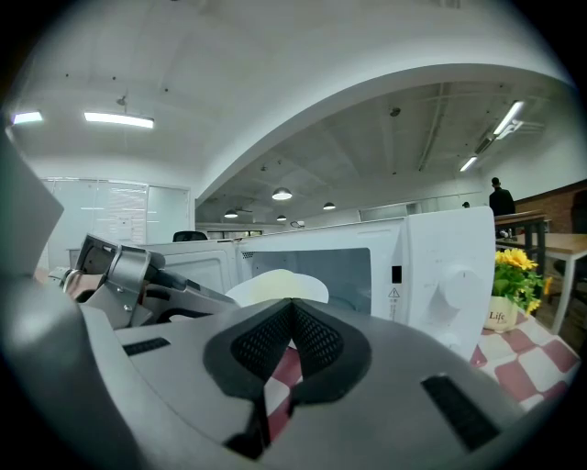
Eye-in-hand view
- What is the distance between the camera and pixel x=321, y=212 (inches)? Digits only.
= 218.5
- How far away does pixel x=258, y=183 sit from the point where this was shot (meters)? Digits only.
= 3.851
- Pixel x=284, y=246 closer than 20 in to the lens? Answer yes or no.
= yes
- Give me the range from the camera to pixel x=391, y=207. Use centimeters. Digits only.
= 437.3
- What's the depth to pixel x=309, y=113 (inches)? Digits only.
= 41.2
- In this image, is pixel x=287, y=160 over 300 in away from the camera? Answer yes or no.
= no
